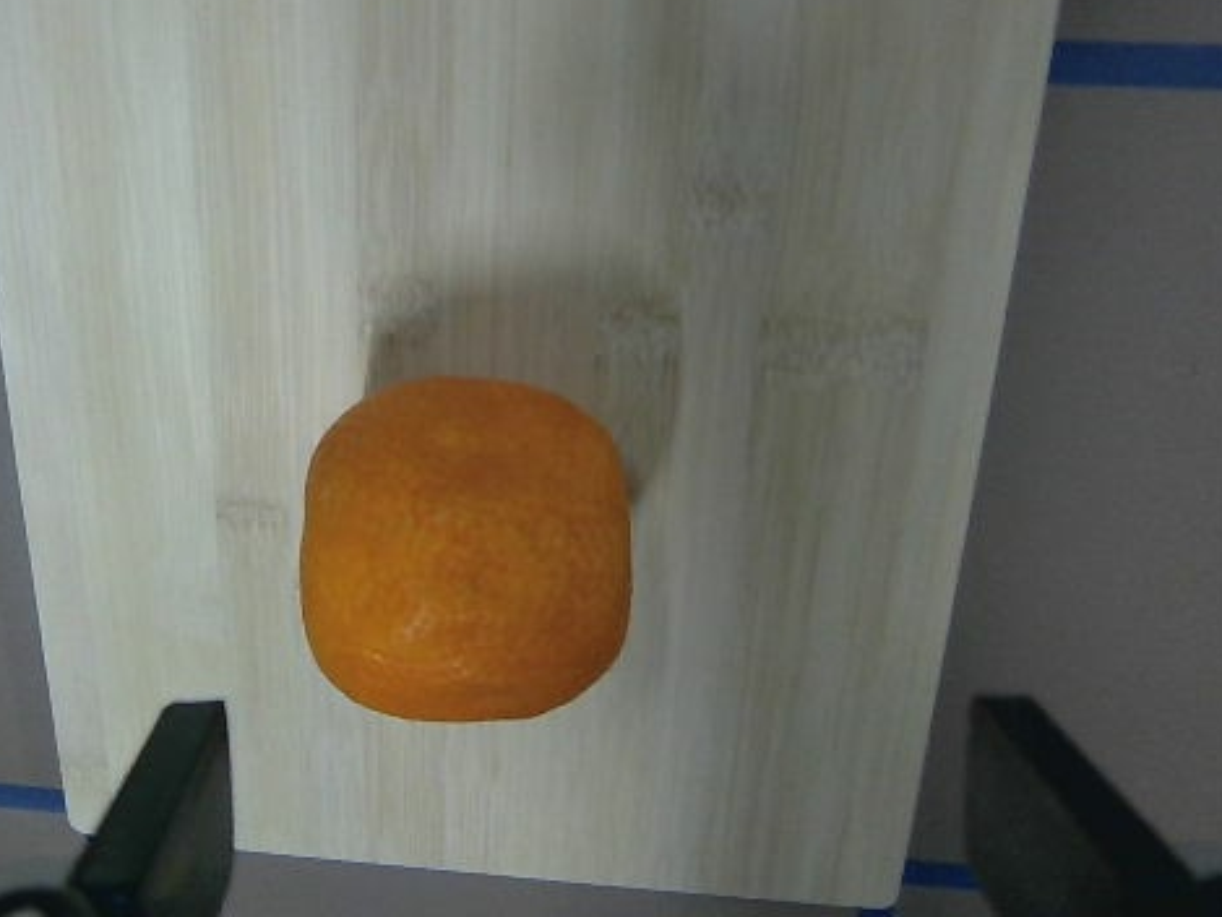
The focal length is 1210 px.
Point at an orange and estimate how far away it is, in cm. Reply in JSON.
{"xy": [467, 527], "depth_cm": 21.1}
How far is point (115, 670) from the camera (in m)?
0.29
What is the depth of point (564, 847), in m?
0.30
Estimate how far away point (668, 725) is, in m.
0.28
